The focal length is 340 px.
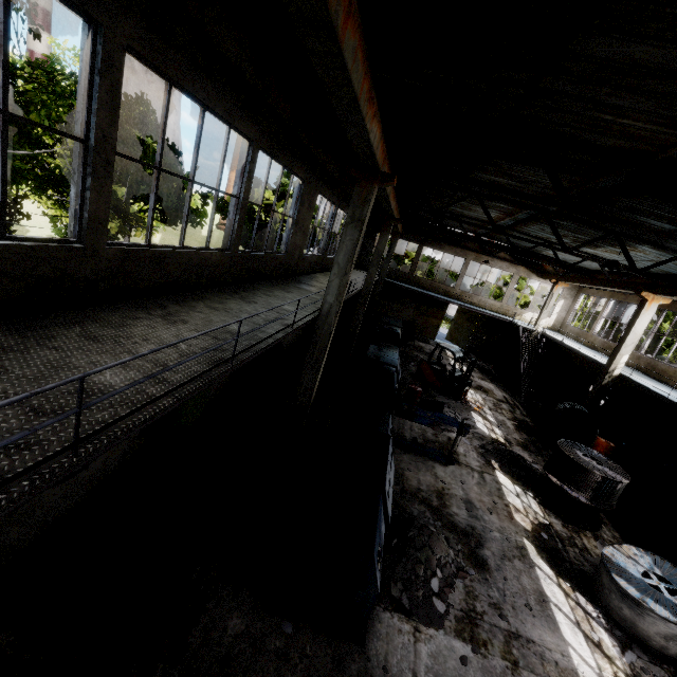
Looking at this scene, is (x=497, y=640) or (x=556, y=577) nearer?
(x=497, y=640)

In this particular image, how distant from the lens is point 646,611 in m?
7.02

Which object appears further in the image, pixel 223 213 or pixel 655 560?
pixel 223 213

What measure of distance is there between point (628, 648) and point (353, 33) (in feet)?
38.6

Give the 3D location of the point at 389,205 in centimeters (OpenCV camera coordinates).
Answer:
(197, -510, 1300)

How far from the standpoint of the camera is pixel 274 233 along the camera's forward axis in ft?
90.9

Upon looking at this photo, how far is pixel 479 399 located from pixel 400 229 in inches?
519

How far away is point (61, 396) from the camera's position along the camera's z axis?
3.07 metres

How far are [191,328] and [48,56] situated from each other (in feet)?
29.0

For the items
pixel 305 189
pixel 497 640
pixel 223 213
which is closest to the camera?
pixel 497 640

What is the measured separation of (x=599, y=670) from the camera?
6.41m

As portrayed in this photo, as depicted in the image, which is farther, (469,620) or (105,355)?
(469,620)

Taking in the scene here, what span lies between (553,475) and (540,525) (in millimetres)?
1965

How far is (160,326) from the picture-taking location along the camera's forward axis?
522cm

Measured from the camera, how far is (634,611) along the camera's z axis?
283 inches

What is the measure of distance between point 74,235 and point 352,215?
18.3 ft

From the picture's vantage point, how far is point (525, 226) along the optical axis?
1911 centimetres

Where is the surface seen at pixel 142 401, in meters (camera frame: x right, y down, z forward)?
(-1.94, 0.62, 3.34)

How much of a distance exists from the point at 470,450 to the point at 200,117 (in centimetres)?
1329

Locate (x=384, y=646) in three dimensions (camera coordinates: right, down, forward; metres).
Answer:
(0.77, 5.19, 5.70)

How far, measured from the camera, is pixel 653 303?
596 inches

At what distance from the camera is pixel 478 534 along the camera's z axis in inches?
350

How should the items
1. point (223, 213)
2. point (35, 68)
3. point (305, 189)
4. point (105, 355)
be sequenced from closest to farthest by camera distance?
point (105, 355) → point (35, 68) → point (305, 189) → point (223, 213)
